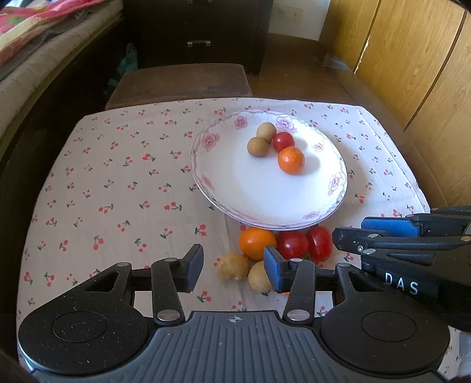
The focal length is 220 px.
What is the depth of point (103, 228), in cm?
20.9
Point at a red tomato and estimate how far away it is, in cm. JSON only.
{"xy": [283, 140], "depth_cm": 26.9}
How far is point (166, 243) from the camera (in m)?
0.211
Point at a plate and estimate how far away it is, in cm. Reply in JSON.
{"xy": [249, 188], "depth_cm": 25.0}
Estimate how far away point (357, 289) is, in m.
0.076
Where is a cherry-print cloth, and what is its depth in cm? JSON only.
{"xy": [120, 196], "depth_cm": 23.4}
